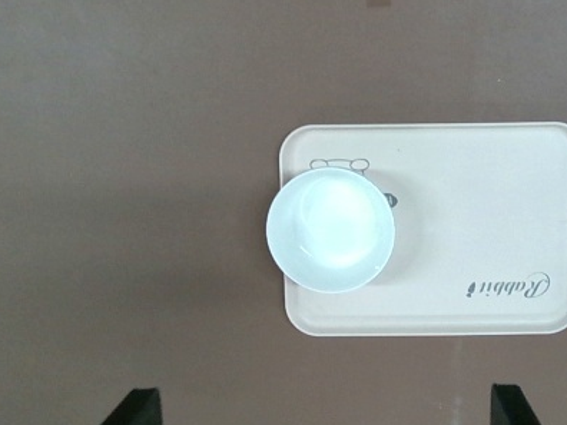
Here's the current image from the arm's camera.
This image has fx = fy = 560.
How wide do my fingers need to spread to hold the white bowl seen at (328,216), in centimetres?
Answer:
11.9 centimetres.
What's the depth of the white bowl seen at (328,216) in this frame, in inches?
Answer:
21.9 inches.
